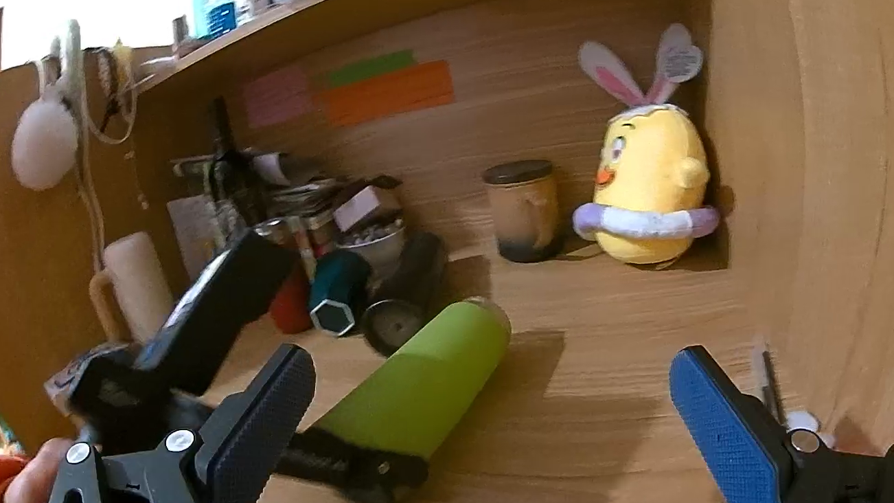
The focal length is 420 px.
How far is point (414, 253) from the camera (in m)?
0.467
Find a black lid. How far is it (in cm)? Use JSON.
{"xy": [522, 170], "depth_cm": 51.1}
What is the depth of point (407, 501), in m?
0.214
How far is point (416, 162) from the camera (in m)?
0.616
